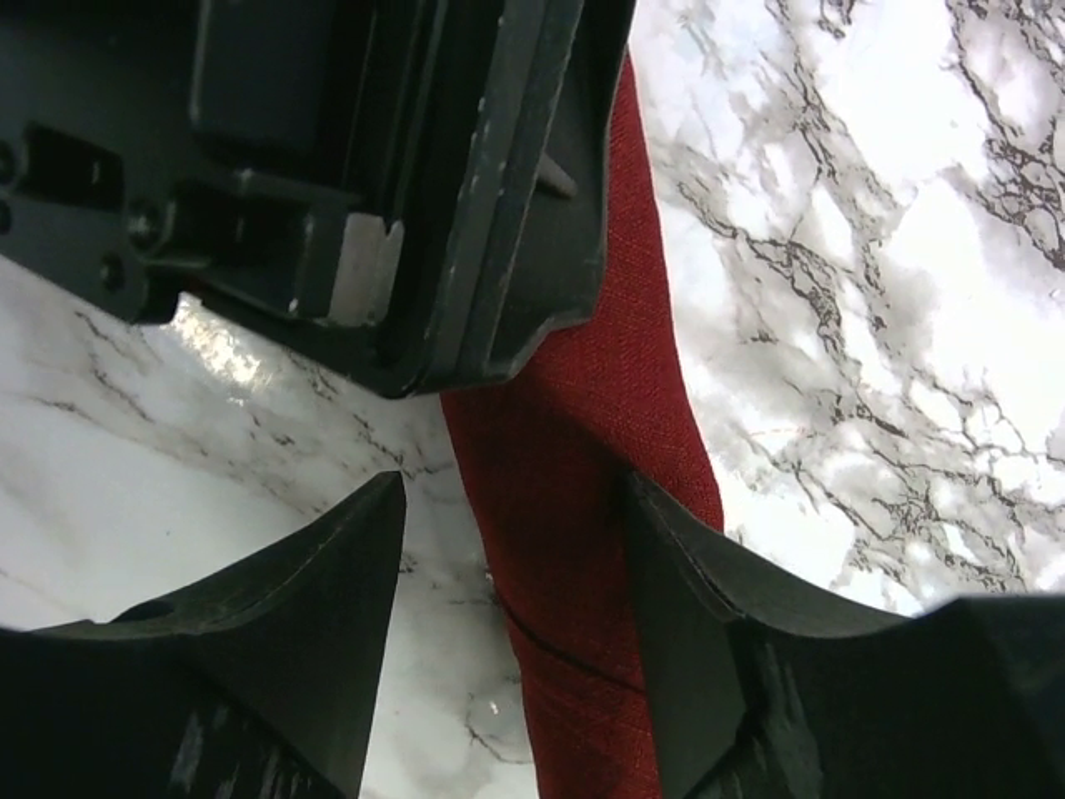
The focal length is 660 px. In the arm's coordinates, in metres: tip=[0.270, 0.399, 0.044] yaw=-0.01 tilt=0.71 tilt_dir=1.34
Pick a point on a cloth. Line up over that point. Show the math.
Cloth: at (596, 408)
Where the gripper would land: (509, 487)
Error right in the picture: about 0.020 m
Error up in the picture: about 0.018 m
Picture right, in the arm's axes = (cos(yaw), sin(yaw)) = (cos(-0.01), sin(-0.01)) = (1.000, -0.010)
Picture up, in the arm's axes = (-sin(yaw), cos(yaw)) = (0.010, 1.000)
Move = error right * picture right + error up * picture up = 0.020 * (1.000, -0.010) + 0.018 * (0.010, 1.000) = (0.020, 0.018) m
New position = tip + move = (0.270, 0.399) + (0.020, 0.018) = (0.290, 0.417) m
Distance to move = sqrt(0.020^2 + 0.018^2) = 0.027 m
Lined up to begin with (within 0.02 m)? 0.027 >= 0.02, so no
